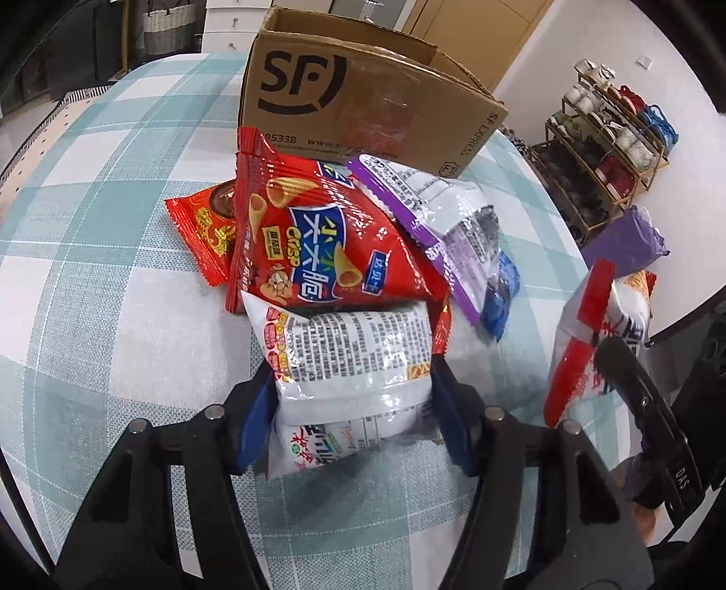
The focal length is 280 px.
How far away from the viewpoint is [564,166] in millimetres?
1436

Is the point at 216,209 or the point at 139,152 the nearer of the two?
the point at 216,209

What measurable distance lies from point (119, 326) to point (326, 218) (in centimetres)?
14.3

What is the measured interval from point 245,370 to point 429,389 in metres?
0.100

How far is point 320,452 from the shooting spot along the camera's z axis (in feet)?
0.313

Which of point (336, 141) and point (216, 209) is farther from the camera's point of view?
point (336, 141)

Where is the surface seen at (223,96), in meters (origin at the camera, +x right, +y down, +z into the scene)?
(-0.170, -0.244, 0.263)

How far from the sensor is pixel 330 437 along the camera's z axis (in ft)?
0.313

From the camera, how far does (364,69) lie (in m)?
0.164

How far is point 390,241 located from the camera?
0.119 metres

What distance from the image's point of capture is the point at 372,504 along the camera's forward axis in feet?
0.400

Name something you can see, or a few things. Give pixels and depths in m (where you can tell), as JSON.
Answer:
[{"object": "open cardboard box", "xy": [363, 100], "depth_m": 0.190}, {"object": "counter", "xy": [114, 318]}, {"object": "red cone-crisp packet", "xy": [318, 245], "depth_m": 0.117}, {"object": "orange-red packet", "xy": [204, 232], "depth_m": 0.150}, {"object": "blue packet", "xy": [504, 291]}, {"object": "purple-edged packet", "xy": [436, 213], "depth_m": 0.129}]

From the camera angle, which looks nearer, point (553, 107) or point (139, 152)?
point (139, 152)

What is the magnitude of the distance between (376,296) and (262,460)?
0.102 metres

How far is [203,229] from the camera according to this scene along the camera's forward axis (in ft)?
0.491

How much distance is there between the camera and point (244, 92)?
0.165m

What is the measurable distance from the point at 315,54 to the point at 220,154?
125mm

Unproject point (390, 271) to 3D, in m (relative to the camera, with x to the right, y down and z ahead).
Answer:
(0.014, -0.007, 0.120)
